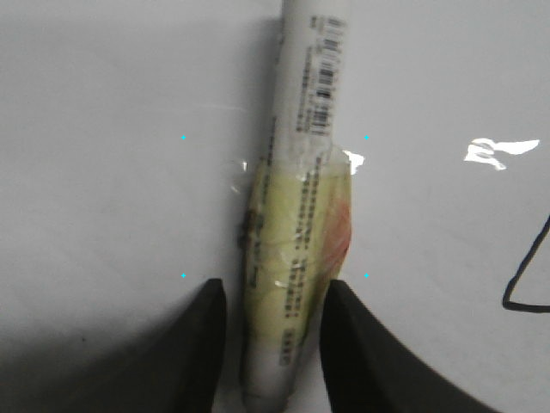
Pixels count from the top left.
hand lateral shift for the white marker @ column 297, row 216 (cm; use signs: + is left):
-0.5
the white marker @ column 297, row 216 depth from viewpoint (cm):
10.1
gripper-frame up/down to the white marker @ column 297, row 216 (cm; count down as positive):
-3.0
